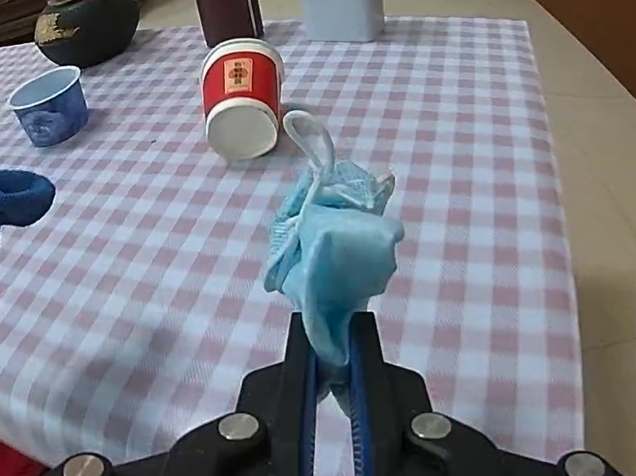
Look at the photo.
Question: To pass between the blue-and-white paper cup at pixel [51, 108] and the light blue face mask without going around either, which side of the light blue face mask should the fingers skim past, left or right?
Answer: left

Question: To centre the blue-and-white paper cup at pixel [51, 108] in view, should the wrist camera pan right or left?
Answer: left

